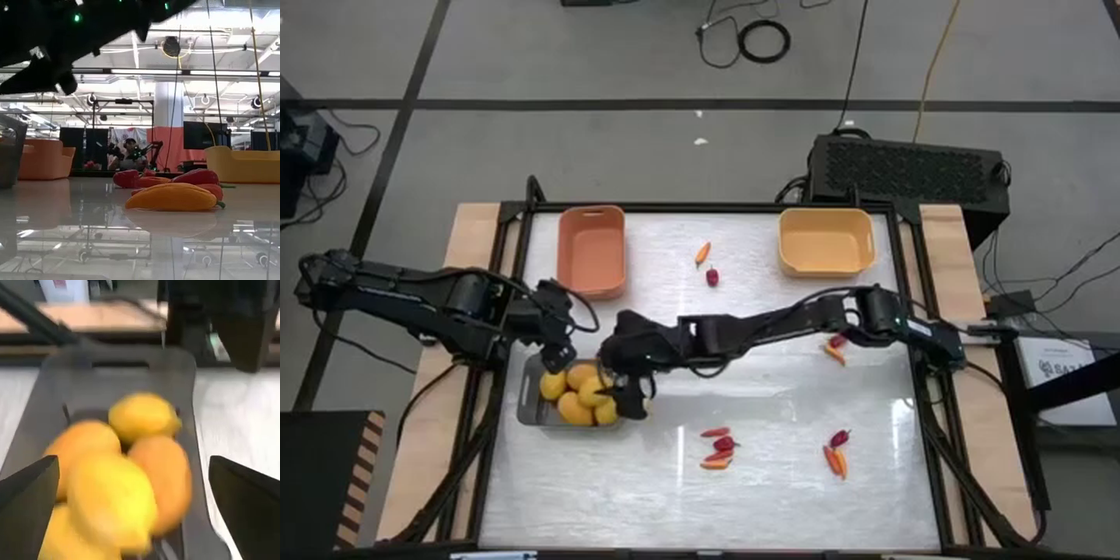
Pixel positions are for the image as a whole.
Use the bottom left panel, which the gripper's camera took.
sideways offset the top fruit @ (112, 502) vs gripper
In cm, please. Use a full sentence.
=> The arm's lateral step to align the jaws with the top fruit @ (112, 502) is 1 centimeter left.
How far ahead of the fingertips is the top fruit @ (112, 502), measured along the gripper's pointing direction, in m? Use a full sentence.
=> Counting only the direction the gripper points, the top fruit @ (112, 502) is ahead of the jaw tips by 0.02 meters.
